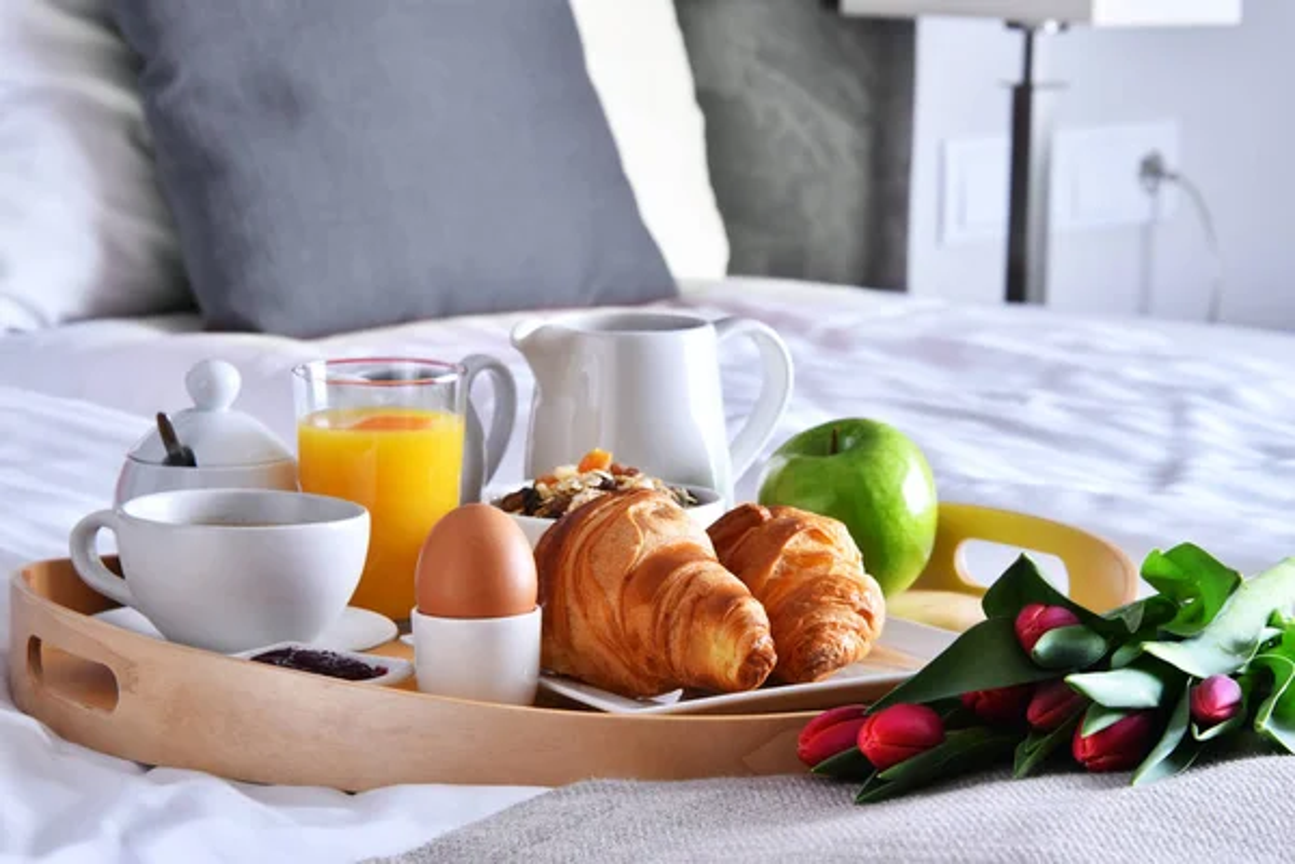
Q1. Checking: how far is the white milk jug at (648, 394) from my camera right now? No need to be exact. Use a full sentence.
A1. The distance from the camera to the white milk jug at (648, 394) comes out to 123 centimetres.

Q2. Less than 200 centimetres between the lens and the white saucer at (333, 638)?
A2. Yep.

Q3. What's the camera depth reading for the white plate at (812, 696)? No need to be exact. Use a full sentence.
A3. Measured from the camera, the white plate at (812, 696) is 104 centimetres away.

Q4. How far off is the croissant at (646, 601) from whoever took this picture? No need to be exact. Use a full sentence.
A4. The camera sees the croissant at (646, 601) at a depth of 105 centimetres.

